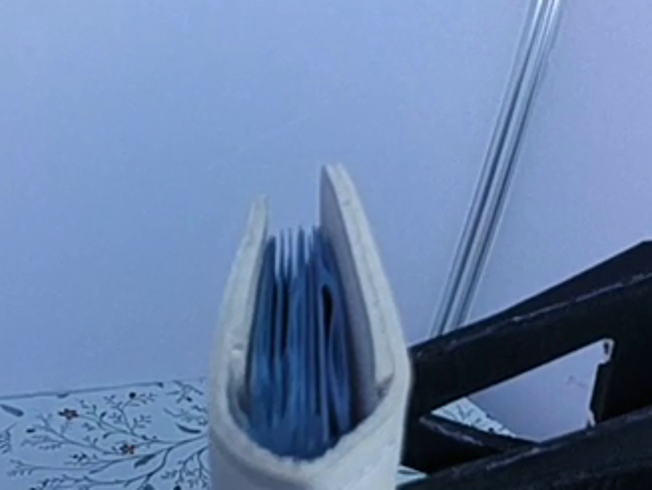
Input: For this image, determine the depth of the beige card holder at (300, 485). Answer in cm. Answer in JSON.
Output: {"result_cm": 4.8}
Input: Would the blue pockets at (304, 343) be more than 10 centimetres from the camera in this shot? Answer in JSON.
Output: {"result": false}
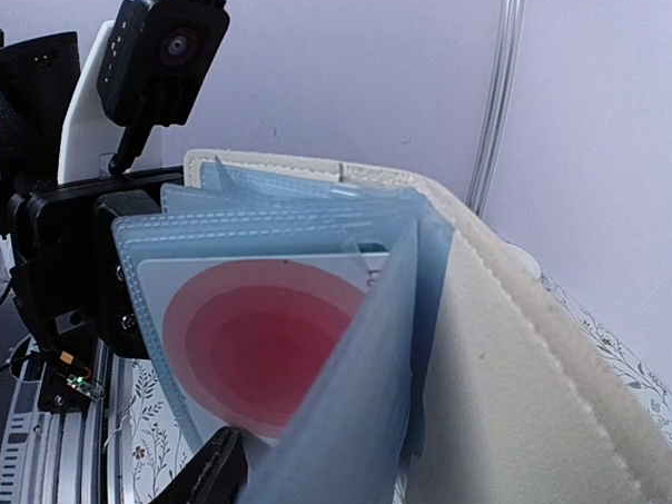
Input: For this image, determine the depth of the red circle at (258, 339). Answer in cm. Answer in JSON.
Output: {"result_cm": 7.7}
Input: Would the spot at (275, 365) be more than 10 centimetres from the camera in this shot? Answer in JSON.
Output: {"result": false}
